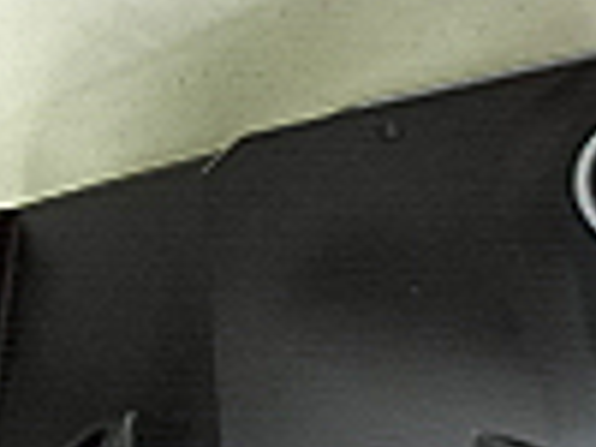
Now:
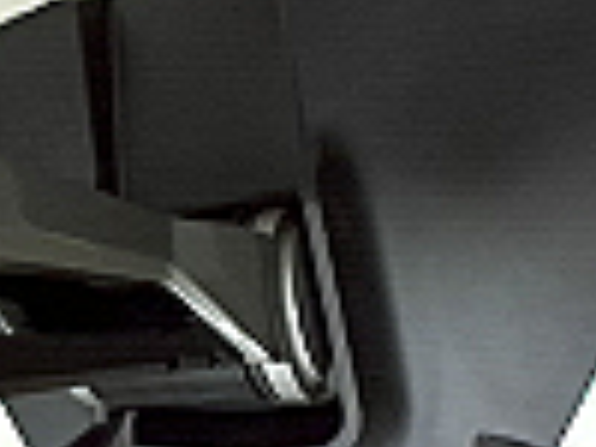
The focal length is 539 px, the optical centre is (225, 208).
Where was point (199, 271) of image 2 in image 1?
out of view
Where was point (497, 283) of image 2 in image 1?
out of view
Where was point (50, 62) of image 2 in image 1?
out of view
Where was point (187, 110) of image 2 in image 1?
[82, 408]
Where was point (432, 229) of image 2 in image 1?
out of view
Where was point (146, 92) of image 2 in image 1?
[36, 362]
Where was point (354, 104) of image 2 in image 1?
out of view
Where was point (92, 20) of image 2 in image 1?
out of view
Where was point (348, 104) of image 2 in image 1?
out of view
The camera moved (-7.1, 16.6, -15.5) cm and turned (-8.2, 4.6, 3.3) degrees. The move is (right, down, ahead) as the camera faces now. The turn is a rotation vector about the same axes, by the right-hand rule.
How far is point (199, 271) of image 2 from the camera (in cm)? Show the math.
In image 1: out of view, so can't triangulate
Estimated depth ≈ 27.6 cm
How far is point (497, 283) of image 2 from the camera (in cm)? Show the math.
In image 1: out of view, so can't triangulate
Estimated depth ≈ 34.7 cm
